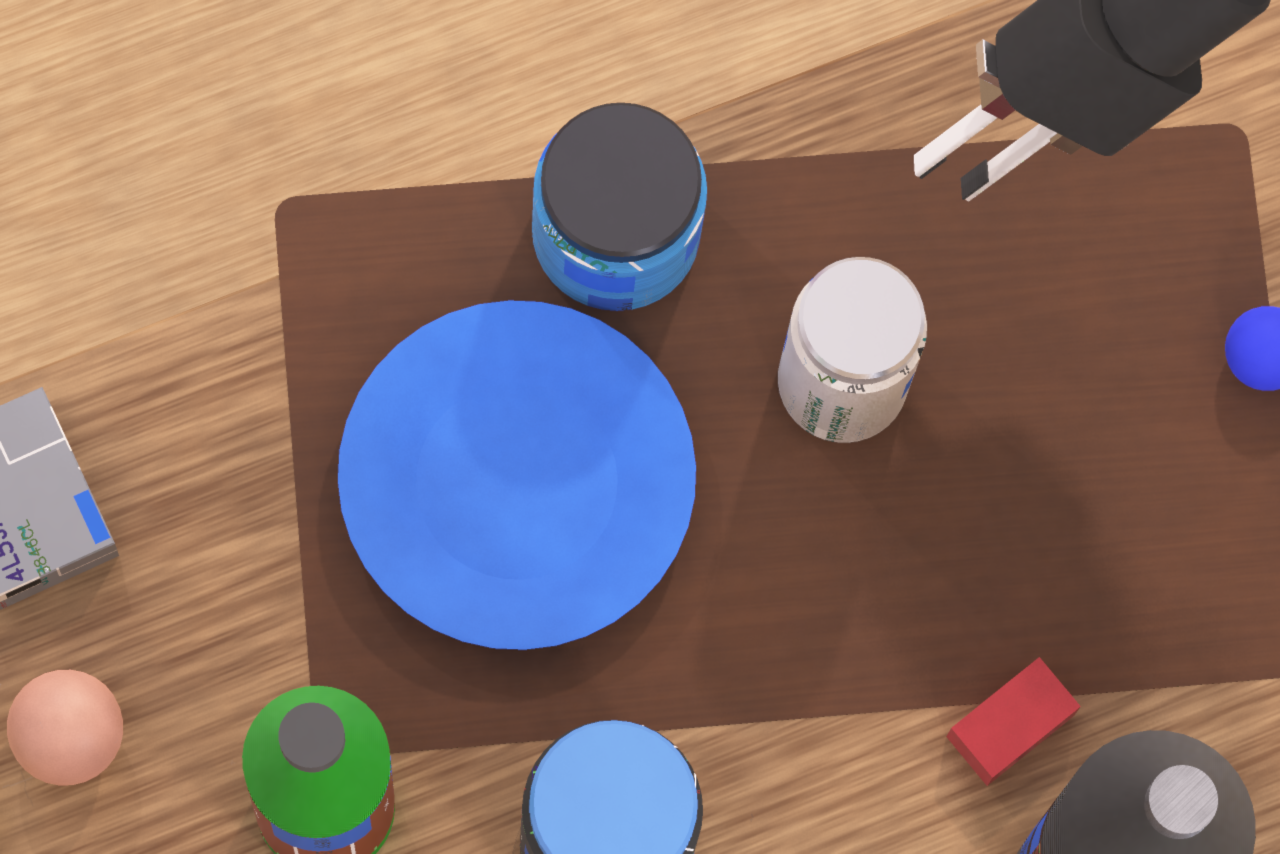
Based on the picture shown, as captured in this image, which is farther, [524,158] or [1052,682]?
[524,158]

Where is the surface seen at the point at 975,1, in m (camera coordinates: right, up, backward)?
(0.235, 0.299, -3.360)

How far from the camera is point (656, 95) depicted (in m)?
3.336

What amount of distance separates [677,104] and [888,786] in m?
1.037

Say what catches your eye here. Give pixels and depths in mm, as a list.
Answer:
- ball (65, 727): 2322 mm

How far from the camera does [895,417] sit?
2.421 meters

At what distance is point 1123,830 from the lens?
82.99 inches

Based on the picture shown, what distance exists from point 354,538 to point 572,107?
99.2 centimetres

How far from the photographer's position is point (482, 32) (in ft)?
10.966

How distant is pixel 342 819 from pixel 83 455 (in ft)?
0.954

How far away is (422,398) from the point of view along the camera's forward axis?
7.917 feet

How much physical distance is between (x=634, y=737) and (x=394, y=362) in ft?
0.892

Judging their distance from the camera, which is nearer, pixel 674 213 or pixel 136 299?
pixel 674 213

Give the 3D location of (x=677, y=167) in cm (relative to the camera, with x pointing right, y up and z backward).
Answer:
(1.8, 12.8, -235.4)

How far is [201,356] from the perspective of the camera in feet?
7.956

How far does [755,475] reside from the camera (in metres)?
2.419

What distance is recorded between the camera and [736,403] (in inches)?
95.58
